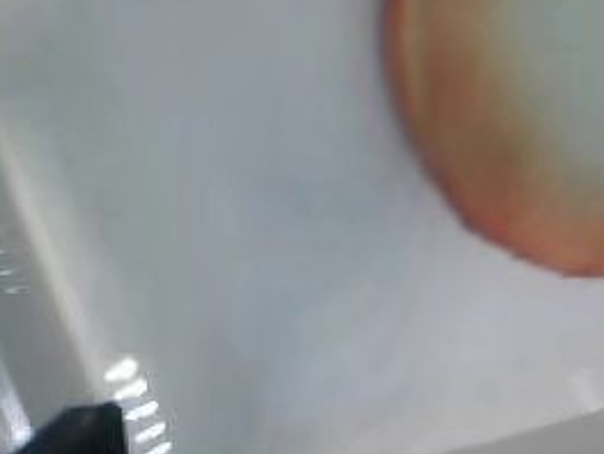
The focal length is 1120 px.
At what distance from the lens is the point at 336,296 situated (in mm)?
217

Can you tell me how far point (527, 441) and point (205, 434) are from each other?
6.7cm

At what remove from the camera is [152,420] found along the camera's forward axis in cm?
22.3

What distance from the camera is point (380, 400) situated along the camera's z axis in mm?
229

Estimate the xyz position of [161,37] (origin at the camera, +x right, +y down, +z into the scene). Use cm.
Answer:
(-2.3, -3.2, 19.1)

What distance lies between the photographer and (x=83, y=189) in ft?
0.658

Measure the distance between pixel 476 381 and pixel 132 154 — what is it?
8.5 cm

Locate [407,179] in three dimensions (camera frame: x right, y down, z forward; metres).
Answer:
(0.020, -0.009, 0.207)

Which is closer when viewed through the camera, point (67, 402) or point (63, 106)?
point (63, 106)

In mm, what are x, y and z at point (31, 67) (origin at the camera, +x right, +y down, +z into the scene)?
(-44, -26, 190)

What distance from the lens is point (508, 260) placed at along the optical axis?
0.717 ft

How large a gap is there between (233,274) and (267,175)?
0.82 inches

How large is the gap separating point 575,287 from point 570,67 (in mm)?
47

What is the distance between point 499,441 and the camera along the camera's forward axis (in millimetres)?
236

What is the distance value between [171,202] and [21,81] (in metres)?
0.033

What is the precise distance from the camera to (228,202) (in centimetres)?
20.5

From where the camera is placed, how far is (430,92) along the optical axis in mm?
195

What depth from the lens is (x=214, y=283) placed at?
0.212 m

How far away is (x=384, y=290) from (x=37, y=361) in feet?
0.214
